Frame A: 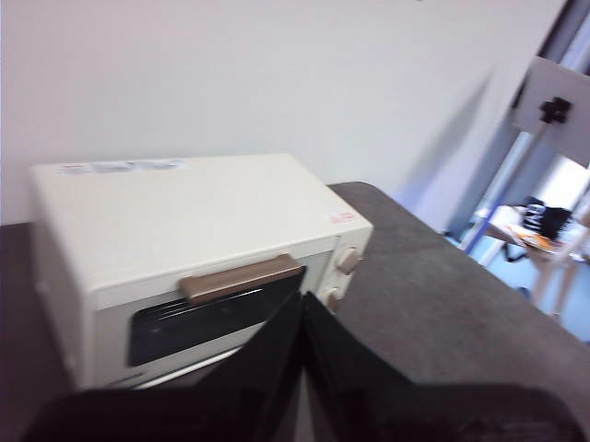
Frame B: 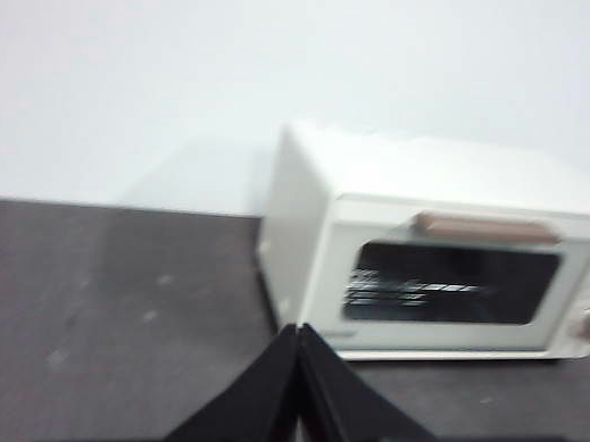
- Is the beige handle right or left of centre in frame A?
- Left.
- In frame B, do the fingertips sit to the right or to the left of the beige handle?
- Left.
